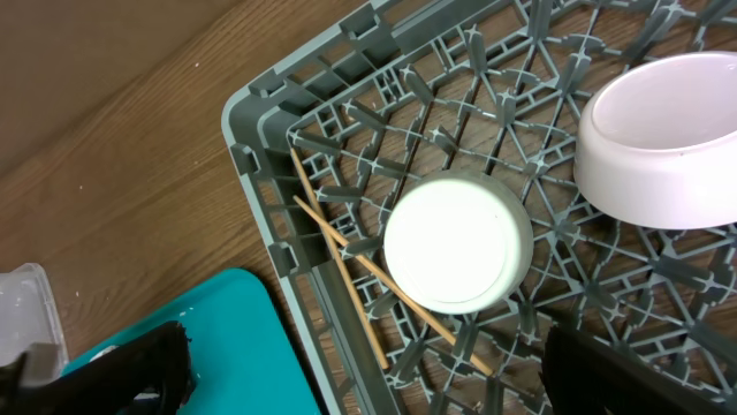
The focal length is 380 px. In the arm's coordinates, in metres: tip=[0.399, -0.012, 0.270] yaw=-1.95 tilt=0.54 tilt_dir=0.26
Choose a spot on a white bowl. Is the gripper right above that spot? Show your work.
White bowl: at (656, 145)
Going straight down, the gripper lands at: (452, 255)
Offset right in the image ≈ 0.114 m
Offset up in the image ≈ 0.069 m
Image right, in the arm's axes = (cos(yaw), sin(yaw)) = (cos(-1.95), sin(-1.95)) = (-0.370, -0.929)
Image up, in the arm's axes = (-sin(yaw), cos(yaw)) = (0.929, -0.370)
Move = offset right × image right + offset up × image up = 0.114 × (-0.370, -0.929) + 0.069 × (0.929, -0.370) = (0.022, -0.131) m
Target = tip + move = (0.399, -0.012) + (0.022, -0.131) = (0.421, -0.143) m
Distance to move = √(0.022² + (-0.131)²) = 0.133 m
Lined up (within 0.02 m)? 0.133 ≥ 0.02, so no
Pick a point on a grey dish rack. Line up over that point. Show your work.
Grey dish rack: at (441, 84)
Going straight down, the gripper lands at: (452, 255)
Offset right in the image ≈ -0.024 m
Offset up in the image ≈ 0.151 m
Image right, in the arm's axes = (cos(yaw), sin(yaw)) = (cos(-1.95), sin(-1.95)) = (-0.370, -0.929)
Image up, in the arm's axes = (-sin(yaw), cos(yaw)) = (0.929, -0.370)
Move = offset right × image right + offset up × image up = -0.024 × (-0.370, -0.929) + 0.151 × (0.929, -0.370) = (0.149, -0.034) m
Target = tip + move = (0.399, -0.012) + (0.149, -0.034) = (0.548, -0.046) m
Distance to move = √(0.149² + (-0.034)²) = 0.153 m
Lined up to begin with (within 0.02 m)? 0.153 ≥ 0.02, so no
